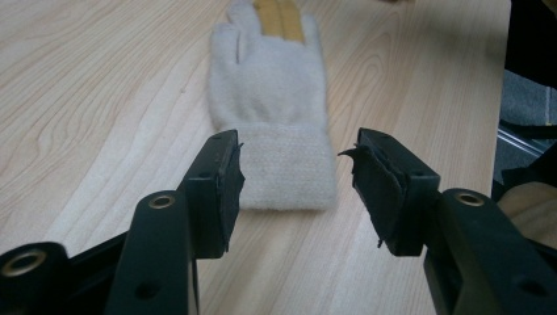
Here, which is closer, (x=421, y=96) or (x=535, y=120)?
(x=421, y=96)

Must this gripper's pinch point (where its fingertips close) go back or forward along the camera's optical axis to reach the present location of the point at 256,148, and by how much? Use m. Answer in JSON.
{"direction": "forward", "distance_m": 0.065}

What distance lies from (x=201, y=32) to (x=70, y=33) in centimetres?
9.9

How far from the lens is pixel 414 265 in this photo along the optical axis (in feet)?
0.573

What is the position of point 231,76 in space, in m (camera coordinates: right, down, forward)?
(-0.035, -0.061, 0.214)

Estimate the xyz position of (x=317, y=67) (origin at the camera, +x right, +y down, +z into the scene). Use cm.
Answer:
(3.1, -7.3, 23.2)

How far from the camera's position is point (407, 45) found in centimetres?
27.4

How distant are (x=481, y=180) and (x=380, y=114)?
0.293 feet

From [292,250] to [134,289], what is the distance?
125 millimetres

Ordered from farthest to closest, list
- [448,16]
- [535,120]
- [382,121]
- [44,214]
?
[535,120]
[448,16]
[382,121]
[44,214]

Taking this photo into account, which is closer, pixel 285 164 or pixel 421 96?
pixel 285 164

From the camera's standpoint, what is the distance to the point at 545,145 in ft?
3.345

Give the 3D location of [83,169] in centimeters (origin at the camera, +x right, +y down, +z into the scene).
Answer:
(-11.8, 0.7, 17.1)

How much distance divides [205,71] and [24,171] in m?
0.131

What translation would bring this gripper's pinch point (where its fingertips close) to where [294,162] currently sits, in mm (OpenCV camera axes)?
(1, -5, 68)

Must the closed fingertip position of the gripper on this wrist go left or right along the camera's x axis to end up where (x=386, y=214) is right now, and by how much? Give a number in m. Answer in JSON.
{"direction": "right", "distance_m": 0.022}

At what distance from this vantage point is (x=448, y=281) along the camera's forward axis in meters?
0.066

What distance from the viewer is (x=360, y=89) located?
23.6cm

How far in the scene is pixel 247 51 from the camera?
0.763 feet

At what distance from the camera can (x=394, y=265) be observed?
0.173m

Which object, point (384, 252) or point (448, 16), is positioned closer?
point (384, 252)

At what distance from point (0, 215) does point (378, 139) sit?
0.197 meters

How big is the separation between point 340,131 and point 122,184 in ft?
0.494

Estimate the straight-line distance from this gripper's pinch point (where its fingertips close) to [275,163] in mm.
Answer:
65

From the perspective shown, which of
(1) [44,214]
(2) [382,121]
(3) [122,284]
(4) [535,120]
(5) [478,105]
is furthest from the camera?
(4) [535,120]

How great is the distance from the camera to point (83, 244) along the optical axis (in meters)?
0.153

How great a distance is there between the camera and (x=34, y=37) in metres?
0.213
